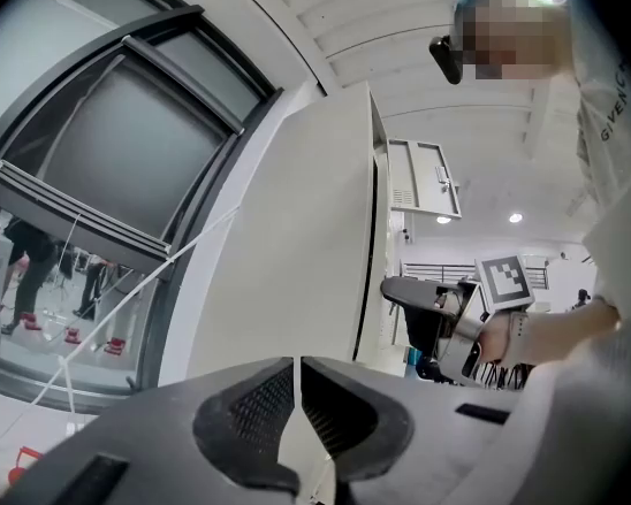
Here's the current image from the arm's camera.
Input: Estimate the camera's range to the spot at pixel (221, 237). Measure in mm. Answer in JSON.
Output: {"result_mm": 519}
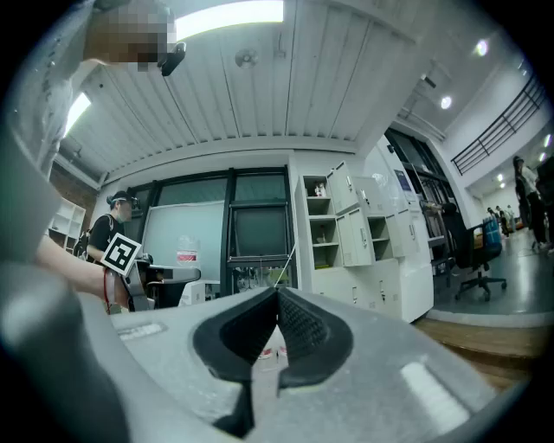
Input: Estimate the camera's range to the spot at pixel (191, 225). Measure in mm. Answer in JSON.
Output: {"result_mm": 1886}
